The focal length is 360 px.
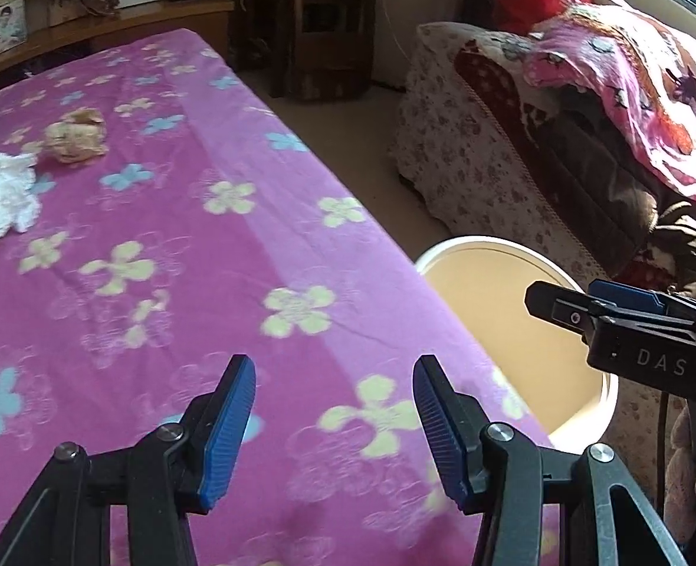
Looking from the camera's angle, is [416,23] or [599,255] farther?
[416,23]

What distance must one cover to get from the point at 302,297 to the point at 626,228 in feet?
1.79

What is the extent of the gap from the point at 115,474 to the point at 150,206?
0.695 ft

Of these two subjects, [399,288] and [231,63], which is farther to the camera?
[231,63]

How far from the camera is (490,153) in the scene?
0.68 metres

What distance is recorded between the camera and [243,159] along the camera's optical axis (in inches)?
10.91

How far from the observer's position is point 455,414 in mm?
86

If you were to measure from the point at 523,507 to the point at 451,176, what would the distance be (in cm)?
85.3

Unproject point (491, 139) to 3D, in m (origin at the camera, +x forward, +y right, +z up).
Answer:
(0.665, 0.299, 0.292)

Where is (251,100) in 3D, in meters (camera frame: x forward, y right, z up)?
(0.353, -0.105, 0.201)

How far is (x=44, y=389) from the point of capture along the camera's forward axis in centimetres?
13.5

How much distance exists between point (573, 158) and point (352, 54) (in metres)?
1.06

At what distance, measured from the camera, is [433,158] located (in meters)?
0.86

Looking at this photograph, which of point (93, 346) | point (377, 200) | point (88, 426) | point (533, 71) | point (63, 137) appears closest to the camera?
point (88, 426)

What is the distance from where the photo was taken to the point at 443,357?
19.7 cm

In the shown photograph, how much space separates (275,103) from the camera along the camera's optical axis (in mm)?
1260

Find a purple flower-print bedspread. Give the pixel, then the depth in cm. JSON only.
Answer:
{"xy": [167, 291], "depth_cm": 18.9}

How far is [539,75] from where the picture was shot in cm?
48.1

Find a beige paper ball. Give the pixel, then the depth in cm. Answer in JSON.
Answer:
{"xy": [76, 134], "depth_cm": 22.6}
